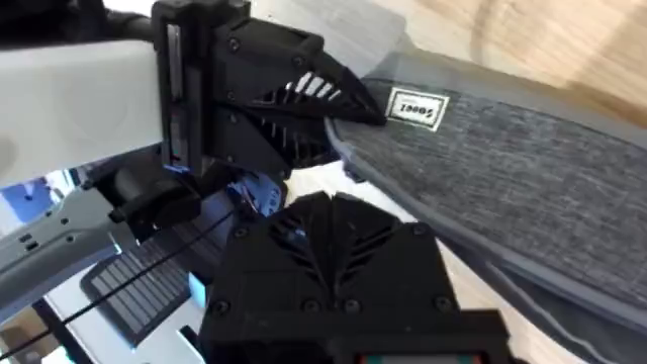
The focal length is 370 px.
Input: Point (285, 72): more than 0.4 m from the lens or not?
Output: no
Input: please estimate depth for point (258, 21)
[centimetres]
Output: 20.8 cm
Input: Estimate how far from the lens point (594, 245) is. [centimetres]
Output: 15.4 cm
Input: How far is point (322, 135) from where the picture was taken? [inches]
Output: 9.0 in
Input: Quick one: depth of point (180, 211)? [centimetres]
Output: 39.6 cm
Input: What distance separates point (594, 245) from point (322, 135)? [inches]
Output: 5.8 in
